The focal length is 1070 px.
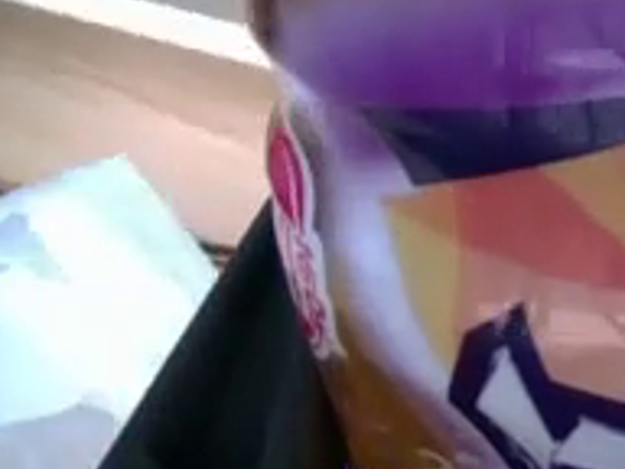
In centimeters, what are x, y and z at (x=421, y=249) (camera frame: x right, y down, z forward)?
(0.7, 0.1, 7.1)

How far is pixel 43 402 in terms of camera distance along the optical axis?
453mm

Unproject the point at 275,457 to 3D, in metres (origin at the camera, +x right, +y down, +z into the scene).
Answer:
(-0.002, 0.017, 0.083)

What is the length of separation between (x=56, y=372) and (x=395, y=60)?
0.40 meters

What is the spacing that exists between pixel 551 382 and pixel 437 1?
0.089 feet

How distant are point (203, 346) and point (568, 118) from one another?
44mm

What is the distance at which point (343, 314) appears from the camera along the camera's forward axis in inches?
3.15

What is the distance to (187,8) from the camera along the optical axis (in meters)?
0.58

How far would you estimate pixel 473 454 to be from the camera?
3.05 inches

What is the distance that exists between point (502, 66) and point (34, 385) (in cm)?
41.0

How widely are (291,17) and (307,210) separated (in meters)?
0.01

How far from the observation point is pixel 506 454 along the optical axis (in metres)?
0.08

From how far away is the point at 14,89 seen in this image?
2.460 ft

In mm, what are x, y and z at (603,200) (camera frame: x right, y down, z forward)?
(18, -2, 64)

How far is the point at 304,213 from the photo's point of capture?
80mm

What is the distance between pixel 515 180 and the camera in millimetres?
65

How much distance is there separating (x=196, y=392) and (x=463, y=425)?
2.4 cm

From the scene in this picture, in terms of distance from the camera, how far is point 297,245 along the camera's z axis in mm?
84
